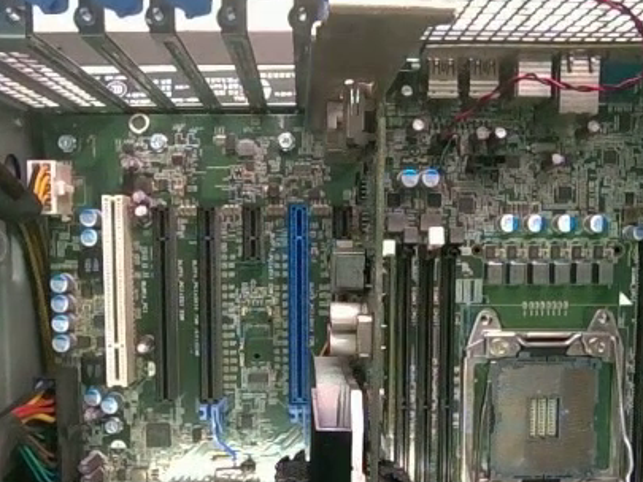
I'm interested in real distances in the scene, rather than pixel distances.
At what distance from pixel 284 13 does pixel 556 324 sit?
0.636ft

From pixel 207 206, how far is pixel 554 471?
20.7cm

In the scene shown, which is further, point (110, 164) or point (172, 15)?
point (110, 164)

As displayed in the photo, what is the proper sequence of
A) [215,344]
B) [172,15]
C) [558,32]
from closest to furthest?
[172,15], [558,32], [215,344]

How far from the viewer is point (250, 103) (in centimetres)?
27.6

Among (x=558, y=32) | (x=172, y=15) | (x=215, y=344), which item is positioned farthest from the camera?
(x=215, y=344)

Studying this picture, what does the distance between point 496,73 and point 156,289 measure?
17.9 centimetres

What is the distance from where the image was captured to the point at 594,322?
294 millimetres

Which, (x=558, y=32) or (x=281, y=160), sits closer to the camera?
(x=558, y=32)

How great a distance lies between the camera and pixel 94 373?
28.3 cm

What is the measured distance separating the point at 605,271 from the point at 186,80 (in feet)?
0.665

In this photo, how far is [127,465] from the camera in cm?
28.7

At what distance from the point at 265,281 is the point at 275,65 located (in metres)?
0.106

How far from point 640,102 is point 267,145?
0.174 m

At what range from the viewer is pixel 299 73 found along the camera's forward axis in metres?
0.231

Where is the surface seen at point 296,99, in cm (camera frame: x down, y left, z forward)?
(-6.0, 1.1, 27.1)

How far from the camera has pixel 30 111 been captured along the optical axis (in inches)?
11.00

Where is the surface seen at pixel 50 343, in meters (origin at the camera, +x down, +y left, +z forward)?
(0.048, 0.126, 0.285)

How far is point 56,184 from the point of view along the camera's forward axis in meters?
0.266

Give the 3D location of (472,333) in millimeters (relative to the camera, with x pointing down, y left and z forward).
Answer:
(44, -71, 292)

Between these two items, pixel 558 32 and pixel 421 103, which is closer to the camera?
pixel 558 32

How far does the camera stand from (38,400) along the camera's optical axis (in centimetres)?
25.7

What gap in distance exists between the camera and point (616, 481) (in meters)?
0.292
